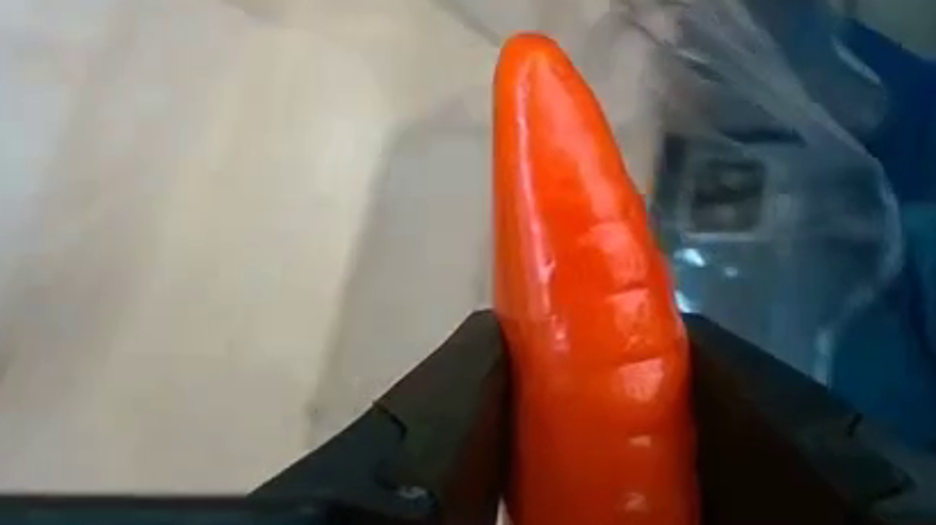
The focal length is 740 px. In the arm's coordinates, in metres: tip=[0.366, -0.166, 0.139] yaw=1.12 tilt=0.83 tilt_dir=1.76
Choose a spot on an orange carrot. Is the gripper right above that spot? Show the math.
Orange carrot: pixel (594, 341)
Going straight down, the gripper lands at: (210, 315)
Gap right in the picture ≈ -0.017 m, ignoring height (the point only appears right of the landing spot because of the viewpoint)
Gap up in the picture ≈ 0.001 m
Picture right, in the arm's axes = (cos(yaw), sin(yaw)) = (cos(1.12), sin(1.12)) = (0.436, 0.900)
Picture up, in the arm's axes = (-sin(yaw), cos(yaw)) = (-0.900, 0.436)
Move = gap right * picture right + gap up * picture up = -0.017 * (0.436, 0.900) + 0.001 * (-0.900, 0.436) = (-0.008, -0.015) m
Goal = tip + move = (0.366, -0.166) + (-0.008, -0.015) = (0.358, -0.181) m
Distance to move = sqrt((-0.008)^2 + (-0.015)^2) = 0.017 m
Lined up (within 0.02 m)? 0.017 < 0.02, so yes
